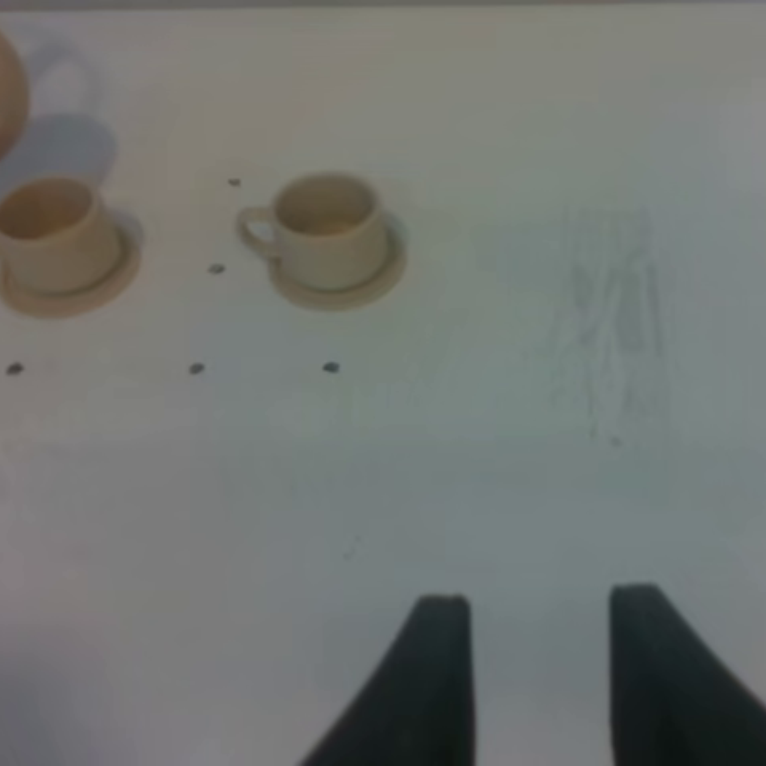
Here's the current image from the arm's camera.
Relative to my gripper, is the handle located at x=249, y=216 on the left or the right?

left

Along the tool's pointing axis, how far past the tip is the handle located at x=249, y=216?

40.9 cm

